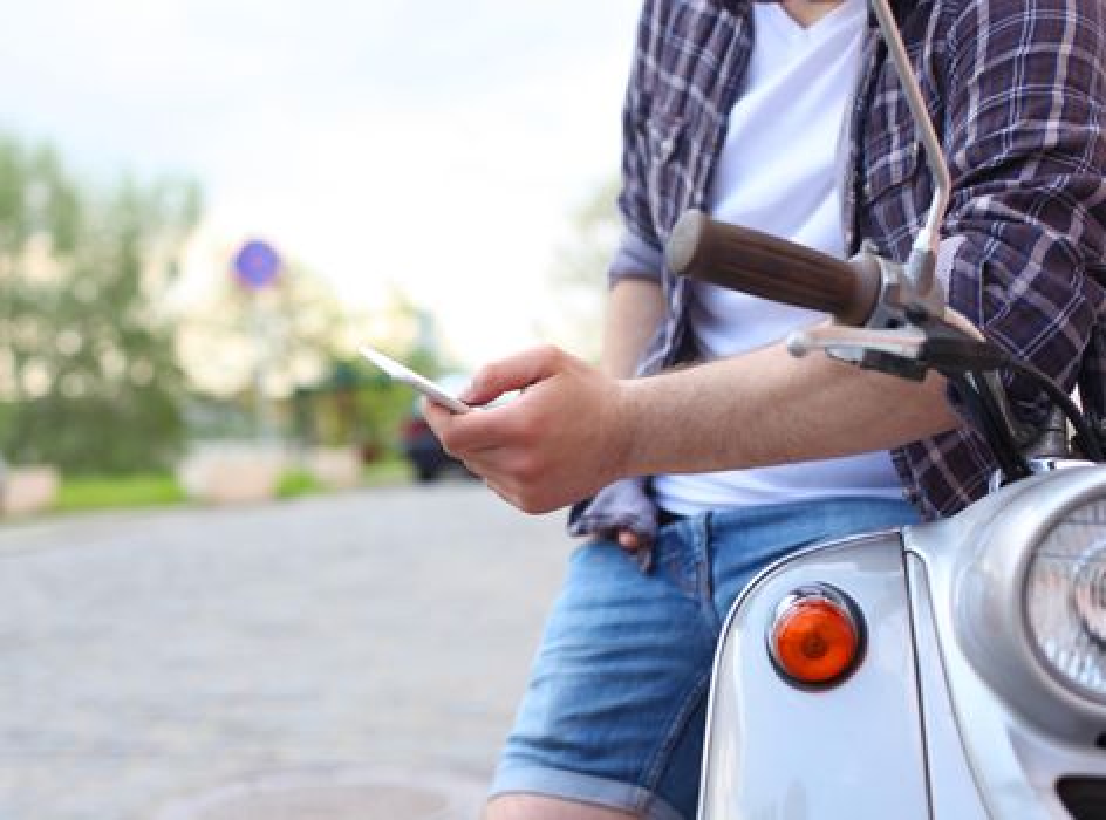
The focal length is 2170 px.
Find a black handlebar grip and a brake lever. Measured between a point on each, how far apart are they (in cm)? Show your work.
Black handlebar grip: pixel (772, 268), depth ≈ 127.6 cm
Brake lever: pixel (858, 343), depth ≈ 125.4 cm
Gap across the image ≈ 6.6 cm
Depth gap = 127.6 − 125.4 = 2.2 cm
Straight-line distance = √(gap across the image² + depth gap²) = √(6.6² + 2.2²) = 7.0 cm
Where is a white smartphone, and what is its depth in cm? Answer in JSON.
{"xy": [415, 380], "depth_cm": 141.5}
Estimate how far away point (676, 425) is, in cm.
152.2
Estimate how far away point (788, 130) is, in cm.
181.3
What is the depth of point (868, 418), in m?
1.494
